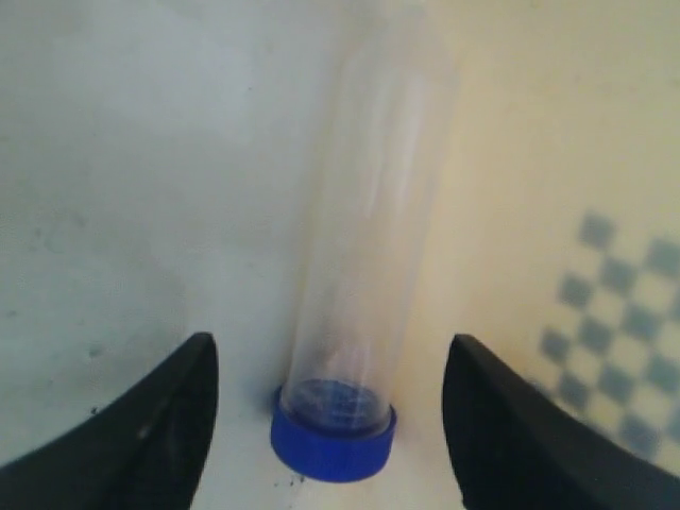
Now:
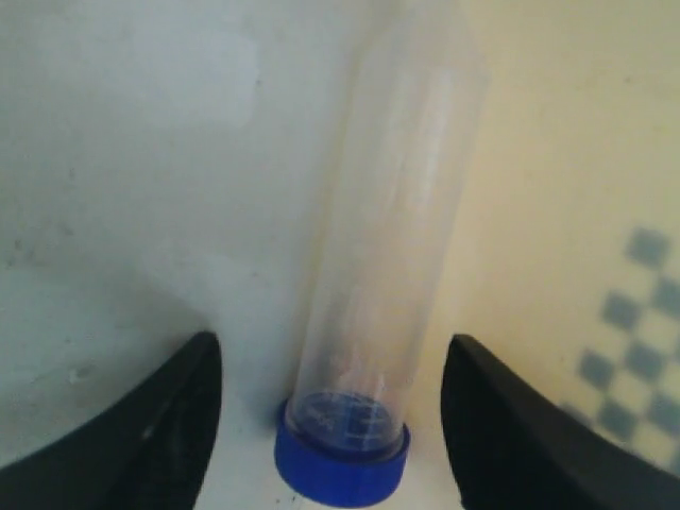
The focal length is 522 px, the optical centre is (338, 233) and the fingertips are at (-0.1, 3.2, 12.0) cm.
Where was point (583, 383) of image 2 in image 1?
[544, 358]
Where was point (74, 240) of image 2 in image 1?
[86, 230]
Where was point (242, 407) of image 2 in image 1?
[241, 393]
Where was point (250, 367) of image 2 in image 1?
[247, 355]
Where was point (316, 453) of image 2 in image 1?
[308, 430]
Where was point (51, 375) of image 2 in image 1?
[65, 354]
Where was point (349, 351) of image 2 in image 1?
[337, 338]
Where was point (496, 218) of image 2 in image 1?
[466, 210]
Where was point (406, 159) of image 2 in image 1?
[385, 159]
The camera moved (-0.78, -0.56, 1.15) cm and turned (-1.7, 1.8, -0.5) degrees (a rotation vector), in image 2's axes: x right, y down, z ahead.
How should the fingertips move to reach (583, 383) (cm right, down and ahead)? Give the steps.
Match in image 1: (544, 358)
Lens distortion: small
Corrected for the turn = (544, 358) rotated by (1.7, -1.8, 0.5) degrees = (523, 342)
Disparity in x = 523 - 583 = -60 px
Pixels from centre = 523 - 338 = 185 px
Depth = (focal length × move right - pixels from centre × move ahead) / disparity = (522 × (-0.78) - 185 × 1.15) / (-60) = (-407.16 - 212.75) / (-60) = -619.91 / (-60) = 10.3 cm
Right of the camera = (x - centre x) × depth / focal length = (583 - 338) × 10.3 / 522 = 4.8 cm
Down from the camera = (y - centre y) × depth / focal length = (383 - 233) × 10.3 / 522 = 3.0 cm
Offset = (right, down, depth) - fingertips = (4.8, 3.0, 10.3) - (-0.1, 3.2, 12.0) = (4.9, -0.2, -1.7) cm
Would the fingertips close on that exact spot? maybe
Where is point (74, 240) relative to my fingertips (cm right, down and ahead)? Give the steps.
Match in image 1: (86, 230)
Lens distortion: small
Corrected for the turn = (86, 230) rotated by (1.7, -1.8, 0.5) degrees = (65, 212)
Disparity in y = 212 - 240 = -28 px
Pixels from centre = 212 - 233 = -21 px
Depth = (focal length × move down - pixels from centre × move ahead) / disparity = (522 × (-0.56) - (-21) × 1.15) / (-28) = (-292.32 - (-24.15)) / (-28) = -268.17 / (-28) = 9.6 cm
Right of the camera = (x - centre x) × depth / focal length = (74 - 338) × 9.6 / 522 = -4.9 cm
Down from the camera = (y - centre y) × depth / focal length = (240 - 233) × 9.6 / 522 = 0.1 cm
Offset = (right, down, depth) - fingertips = (-4.9, 0.1, 9.6) - (-0.1, 3.2, 12.0) = (-4.8, -3.1, -2.4) cm
Would the fingertips close on that exact spot? no
